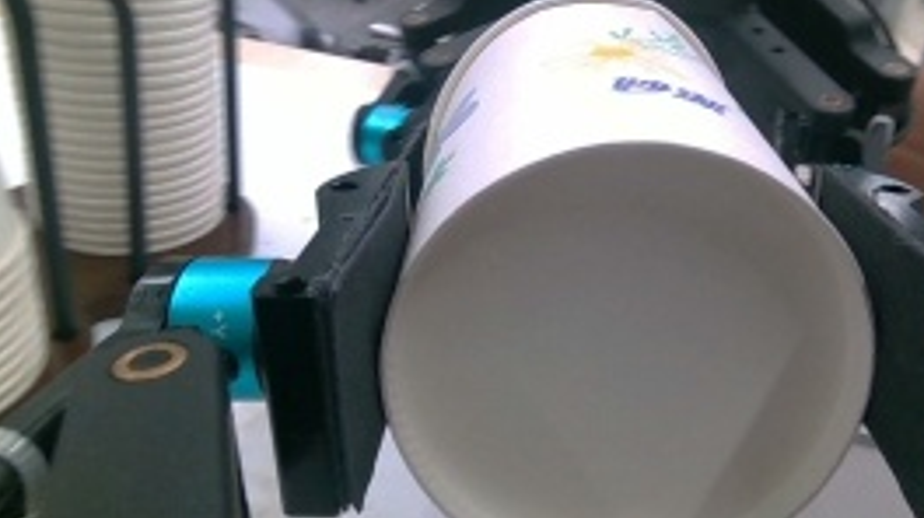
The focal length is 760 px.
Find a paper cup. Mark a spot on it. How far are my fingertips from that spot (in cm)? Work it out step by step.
Where the fingertips would meet: pixel (607, 263), depth ≈ 11.4 cm
Paper cup: pixel (628, 337), depth ≈ 8.3 cm
Ahead = object depth - fingertip depth = 8.3 - 11.4 = -3.1 cm
Right of the fingertips ≈ 0.0 cm
Down from the fingertips ≈ 0.6 cm
Straight-line distance = sqrt(ahead^2 + right^2 + down^2) = sqrt((-3.1)^2 + 0.0^2 + 0.6^2) = 3.2 cm
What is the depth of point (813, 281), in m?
0.08
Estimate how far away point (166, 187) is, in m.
0.29
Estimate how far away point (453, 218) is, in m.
0.08
